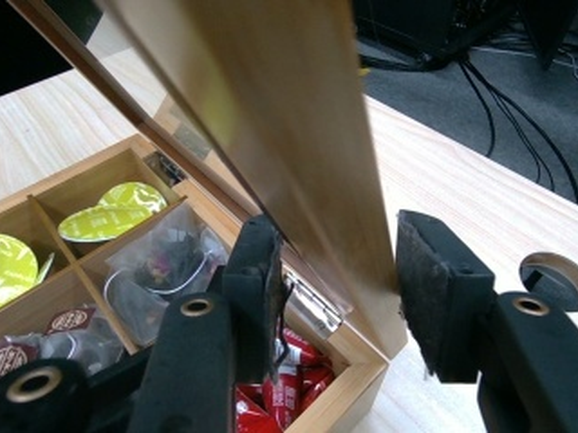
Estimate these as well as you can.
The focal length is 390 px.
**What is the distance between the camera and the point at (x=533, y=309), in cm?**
7

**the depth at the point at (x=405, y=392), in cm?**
23

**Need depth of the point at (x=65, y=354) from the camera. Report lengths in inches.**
7

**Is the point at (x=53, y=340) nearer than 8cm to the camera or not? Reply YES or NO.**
NO

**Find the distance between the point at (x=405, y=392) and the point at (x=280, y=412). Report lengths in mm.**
96

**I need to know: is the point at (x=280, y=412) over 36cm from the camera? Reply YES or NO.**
NO

